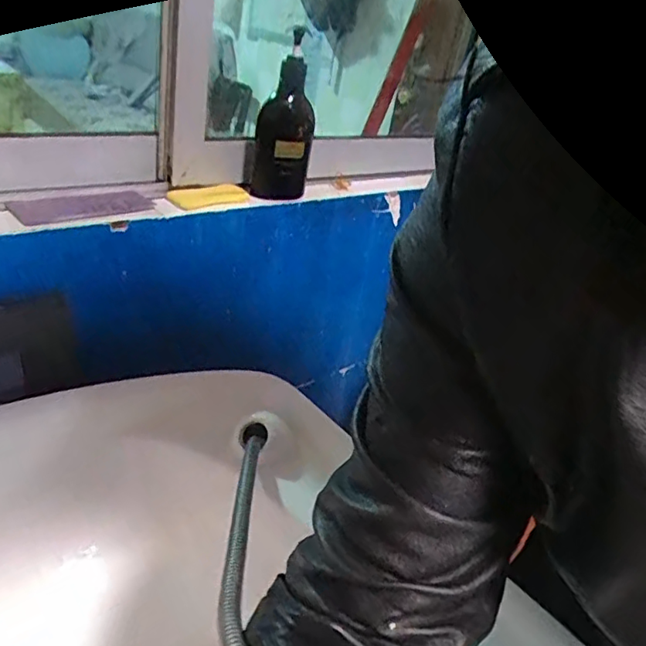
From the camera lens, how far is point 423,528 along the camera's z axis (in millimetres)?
246

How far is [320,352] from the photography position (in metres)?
0.897

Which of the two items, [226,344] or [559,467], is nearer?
[559,467]

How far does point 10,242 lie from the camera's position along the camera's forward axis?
518 mm

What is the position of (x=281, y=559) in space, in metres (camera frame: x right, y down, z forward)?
(-0.036, 0.206, 0.490)

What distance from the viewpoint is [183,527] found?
22.36 inches

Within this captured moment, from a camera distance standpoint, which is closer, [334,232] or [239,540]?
[239,540]

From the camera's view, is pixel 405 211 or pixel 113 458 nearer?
pixel 113 458

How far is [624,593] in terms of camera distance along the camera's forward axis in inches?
8.88

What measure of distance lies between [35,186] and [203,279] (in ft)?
0.685

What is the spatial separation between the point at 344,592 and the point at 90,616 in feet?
1.217

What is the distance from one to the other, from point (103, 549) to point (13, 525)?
8.4 centimetres

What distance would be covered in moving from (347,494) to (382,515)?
2.2 cm

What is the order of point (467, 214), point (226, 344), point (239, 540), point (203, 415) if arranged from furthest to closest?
1. point (226, 344)
2. point (203, 415)
3. point (239, 540)
4. point (467, 214)

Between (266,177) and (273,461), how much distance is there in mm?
351

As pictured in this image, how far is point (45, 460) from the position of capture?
0.527 meters

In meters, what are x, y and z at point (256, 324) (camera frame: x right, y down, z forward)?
(-0.093, 0.003, 0.794)

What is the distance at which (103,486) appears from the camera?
550mm

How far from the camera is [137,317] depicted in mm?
667

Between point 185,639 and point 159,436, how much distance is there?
189 mm

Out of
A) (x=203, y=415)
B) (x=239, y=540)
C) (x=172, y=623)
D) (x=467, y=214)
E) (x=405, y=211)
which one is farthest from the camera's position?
(x=405, y=211)

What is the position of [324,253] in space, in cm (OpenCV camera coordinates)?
(0.2, -10.1, 81.7)

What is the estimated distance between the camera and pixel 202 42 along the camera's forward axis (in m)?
0.673
